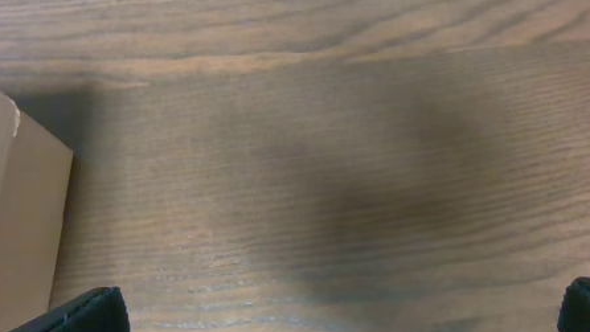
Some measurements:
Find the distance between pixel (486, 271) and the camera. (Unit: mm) 240mm
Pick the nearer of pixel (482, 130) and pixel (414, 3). Pixel (482, 130)
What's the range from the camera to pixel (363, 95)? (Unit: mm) 294mm
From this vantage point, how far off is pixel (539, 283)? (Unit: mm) 234mm
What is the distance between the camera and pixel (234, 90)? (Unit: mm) 304mm
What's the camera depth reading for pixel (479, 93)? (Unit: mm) 287mm
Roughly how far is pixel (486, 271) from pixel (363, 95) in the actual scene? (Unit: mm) 138mm
